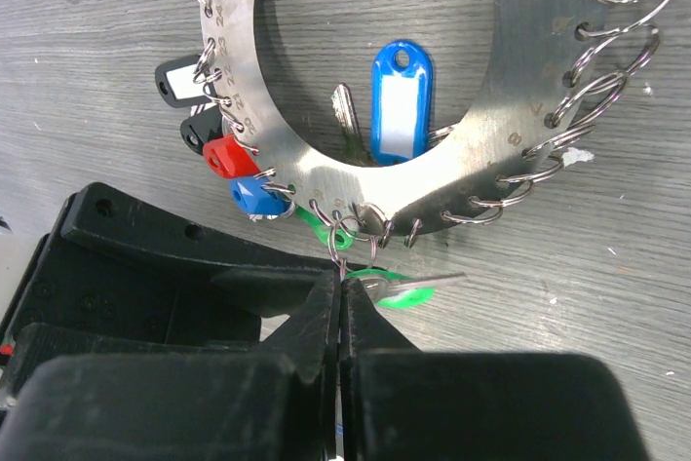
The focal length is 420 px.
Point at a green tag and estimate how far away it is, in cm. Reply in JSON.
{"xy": [413, 297], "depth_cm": 19.1}
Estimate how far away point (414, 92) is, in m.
0.146
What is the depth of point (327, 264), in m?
0.164
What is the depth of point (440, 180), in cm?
14.3
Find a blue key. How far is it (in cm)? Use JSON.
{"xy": [402, 83], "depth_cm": 14.6}
